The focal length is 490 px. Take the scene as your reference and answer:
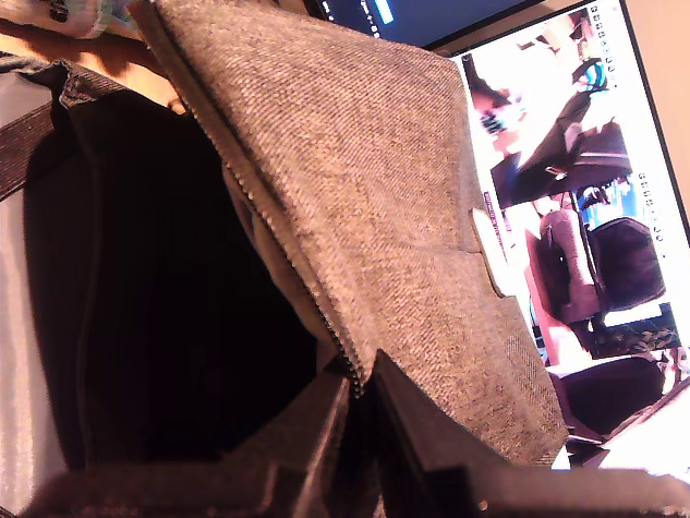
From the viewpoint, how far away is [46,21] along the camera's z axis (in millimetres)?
384

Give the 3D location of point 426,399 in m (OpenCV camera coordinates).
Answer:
(0.017, 0.029, 0.100)

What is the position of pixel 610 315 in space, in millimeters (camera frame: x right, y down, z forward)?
(278, 59, 514)

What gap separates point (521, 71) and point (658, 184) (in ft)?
0.60

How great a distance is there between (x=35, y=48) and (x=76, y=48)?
0.132 ft

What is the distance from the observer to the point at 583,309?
522 mm

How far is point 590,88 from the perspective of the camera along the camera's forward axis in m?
0.52

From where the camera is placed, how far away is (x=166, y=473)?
56 millimetres

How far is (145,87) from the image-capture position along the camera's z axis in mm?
490

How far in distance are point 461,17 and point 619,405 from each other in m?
0.44

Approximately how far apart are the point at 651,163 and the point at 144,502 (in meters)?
0.57

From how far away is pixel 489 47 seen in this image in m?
0.54

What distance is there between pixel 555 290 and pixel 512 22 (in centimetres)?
29.3

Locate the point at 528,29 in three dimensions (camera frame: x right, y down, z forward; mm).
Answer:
(197, -246, 531)

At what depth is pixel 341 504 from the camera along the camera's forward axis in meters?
0.11

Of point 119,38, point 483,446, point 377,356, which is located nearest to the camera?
point 483,446

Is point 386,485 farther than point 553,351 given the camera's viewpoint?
No

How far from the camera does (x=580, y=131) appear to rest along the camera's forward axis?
519 millimetres

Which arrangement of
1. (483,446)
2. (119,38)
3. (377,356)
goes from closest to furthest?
1. (483,446)
2. (377,356)
3. (119,38)

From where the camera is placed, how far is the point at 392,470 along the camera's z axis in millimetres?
98

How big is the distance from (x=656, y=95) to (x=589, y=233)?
158 mm

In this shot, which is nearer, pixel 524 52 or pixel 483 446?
pixel 483 446

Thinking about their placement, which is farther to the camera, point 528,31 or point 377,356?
point 528,31
